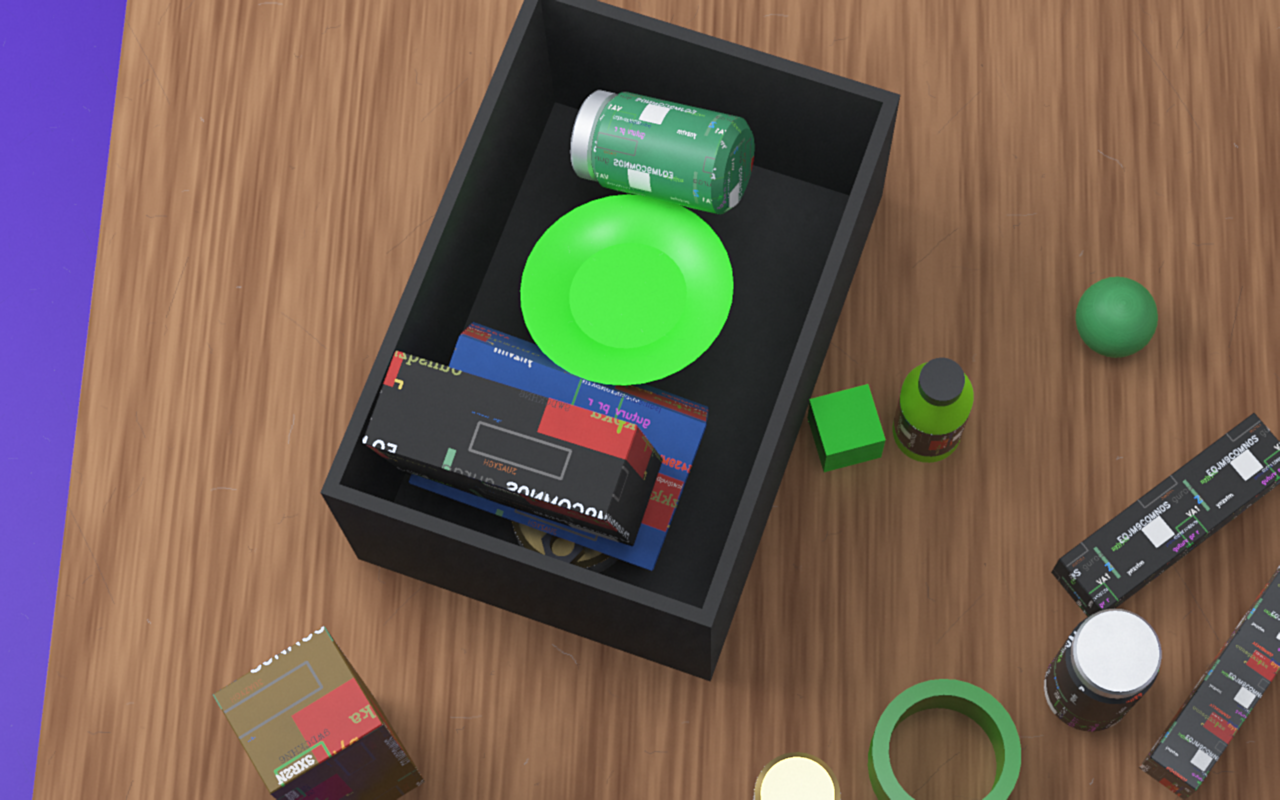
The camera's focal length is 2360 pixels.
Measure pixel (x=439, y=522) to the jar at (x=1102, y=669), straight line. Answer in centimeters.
43 centimetres.
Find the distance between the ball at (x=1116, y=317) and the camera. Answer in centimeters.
162 centimetres.
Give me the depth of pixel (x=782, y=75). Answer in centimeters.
157 centimetres.
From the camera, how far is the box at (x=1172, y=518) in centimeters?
159 centimetres.
